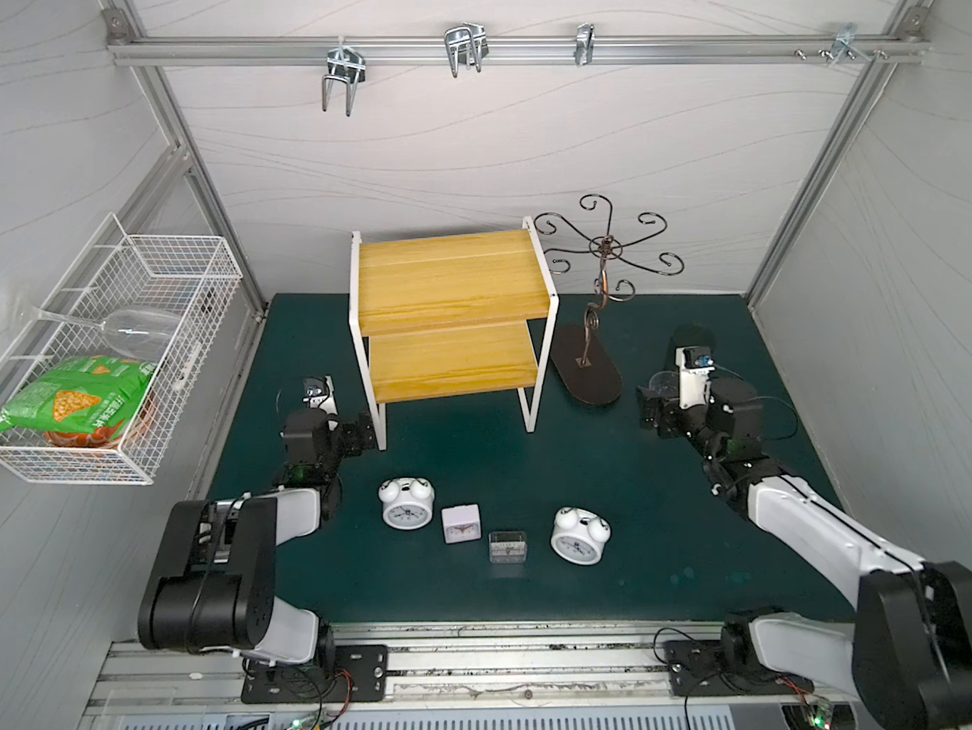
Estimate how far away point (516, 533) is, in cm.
82.4
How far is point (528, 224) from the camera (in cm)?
85.8
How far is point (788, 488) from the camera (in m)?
0.599
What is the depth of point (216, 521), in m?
0.508
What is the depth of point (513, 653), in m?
0.768
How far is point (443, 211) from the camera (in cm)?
109.5
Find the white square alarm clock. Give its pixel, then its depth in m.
(462, 523), 0.842 m
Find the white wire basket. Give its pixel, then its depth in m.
(105, 371), 0.590 m
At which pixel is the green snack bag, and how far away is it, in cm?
(76, 393), 55.5 cm
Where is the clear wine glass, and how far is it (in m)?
(143, 333), 0.659 m
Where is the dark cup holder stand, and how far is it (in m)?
(591, 365), 1.096 m
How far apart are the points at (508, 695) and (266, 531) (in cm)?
46.9
